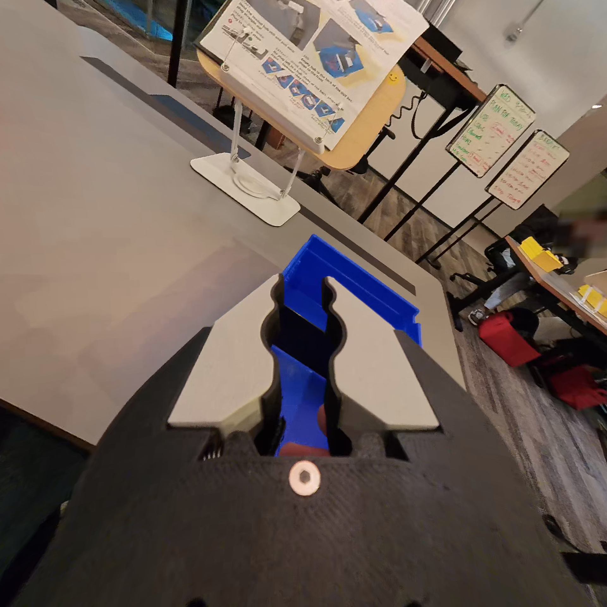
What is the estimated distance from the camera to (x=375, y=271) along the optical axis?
646 millimetres

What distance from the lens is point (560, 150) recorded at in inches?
51.23

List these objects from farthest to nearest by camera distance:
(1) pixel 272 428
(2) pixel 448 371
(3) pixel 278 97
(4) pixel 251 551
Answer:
1. (2) pixel 448 371
2. (3) pixel 278 97
3. (1) pixel 272 428
4. (4) pixel 251 551

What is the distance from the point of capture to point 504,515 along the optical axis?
0.158ft

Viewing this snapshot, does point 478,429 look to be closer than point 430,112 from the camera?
Yes

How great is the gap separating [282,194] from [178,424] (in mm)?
604

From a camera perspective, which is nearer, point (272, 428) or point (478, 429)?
point (478, 429)

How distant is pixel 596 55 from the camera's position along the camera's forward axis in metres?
2.997

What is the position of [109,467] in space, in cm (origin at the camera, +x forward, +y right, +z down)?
(5.4, -4.1, 3.5)

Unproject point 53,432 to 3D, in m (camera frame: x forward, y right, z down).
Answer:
(0.211, -0.207, 0.106)

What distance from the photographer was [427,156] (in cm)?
393.7

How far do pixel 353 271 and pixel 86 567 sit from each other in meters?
0.389

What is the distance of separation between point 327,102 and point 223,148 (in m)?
0.307

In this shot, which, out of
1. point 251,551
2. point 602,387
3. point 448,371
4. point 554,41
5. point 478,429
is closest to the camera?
point 251,551

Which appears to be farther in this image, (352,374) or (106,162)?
(106,162)

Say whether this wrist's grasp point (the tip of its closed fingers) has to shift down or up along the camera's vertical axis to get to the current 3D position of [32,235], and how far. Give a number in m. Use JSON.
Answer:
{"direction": "up", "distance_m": 0.061}

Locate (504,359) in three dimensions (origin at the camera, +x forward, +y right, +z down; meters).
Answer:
(2.412, 1.900, 0.534)

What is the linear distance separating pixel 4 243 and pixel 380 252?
2.357 feet

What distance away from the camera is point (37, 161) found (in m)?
0.345

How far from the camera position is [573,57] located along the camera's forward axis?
304.8 cm

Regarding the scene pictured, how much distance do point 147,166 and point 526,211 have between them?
246.65 inches

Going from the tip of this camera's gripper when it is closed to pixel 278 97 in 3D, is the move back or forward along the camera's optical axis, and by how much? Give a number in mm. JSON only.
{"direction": "forward", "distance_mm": 289}

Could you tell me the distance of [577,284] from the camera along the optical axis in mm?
3354

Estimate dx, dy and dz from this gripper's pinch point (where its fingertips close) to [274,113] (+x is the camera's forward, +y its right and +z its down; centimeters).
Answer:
(28.3, -5.0, -31.1)

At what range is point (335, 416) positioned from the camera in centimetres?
7.5

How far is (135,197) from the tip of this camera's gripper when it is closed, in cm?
38.5

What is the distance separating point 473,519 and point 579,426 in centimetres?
361.3
